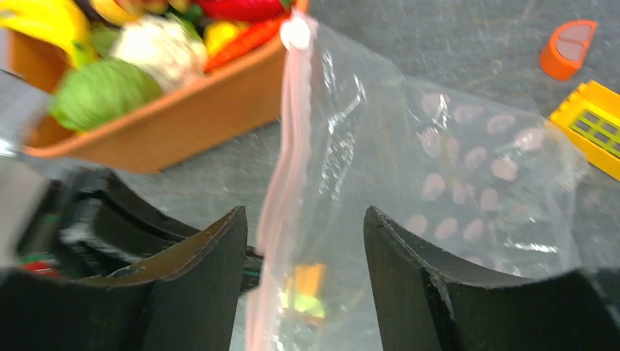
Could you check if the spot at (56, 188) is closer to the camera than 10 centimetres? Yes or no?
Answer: no
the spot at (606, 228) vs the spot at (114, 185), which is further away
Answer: the spot at (606, 228)
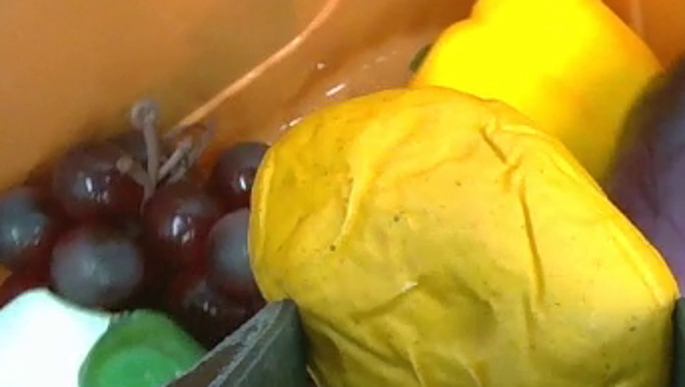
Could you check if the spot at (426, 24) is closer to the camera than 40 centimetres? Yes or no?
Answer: yes
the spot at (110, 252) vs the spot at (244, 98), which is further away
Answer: the spot at (244, 98)
